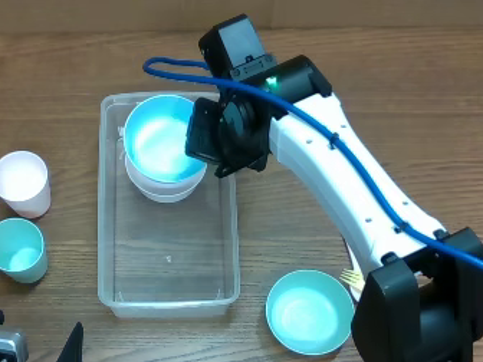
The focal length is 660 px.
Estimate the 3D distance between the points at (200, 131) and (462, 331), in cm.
37.6
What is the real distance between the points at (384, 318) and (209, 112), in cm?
37.0
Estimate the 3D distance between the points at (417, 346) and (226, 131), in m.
0.325
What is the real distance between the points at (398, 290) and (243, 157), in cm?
34.0
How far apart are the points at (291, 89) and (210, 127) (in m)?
0.189
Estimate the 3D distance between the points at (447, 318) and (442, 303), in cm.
1.3
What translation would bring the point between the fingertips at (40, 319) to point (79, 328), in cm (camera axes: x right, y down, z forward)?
4.8, 0.8, -1.8
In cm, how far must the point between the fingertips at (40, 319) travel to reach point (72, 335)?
5.7
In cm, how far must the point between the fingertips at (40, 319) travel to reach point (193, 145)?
27.0
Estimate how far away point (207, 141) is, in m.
0.776
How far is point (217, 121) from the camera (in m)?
0.754
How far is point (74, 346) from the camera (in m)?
0.714
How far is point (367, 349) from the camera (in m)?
0.570
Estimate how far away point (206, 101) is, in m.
0.779
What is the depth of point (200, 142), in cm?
77.4
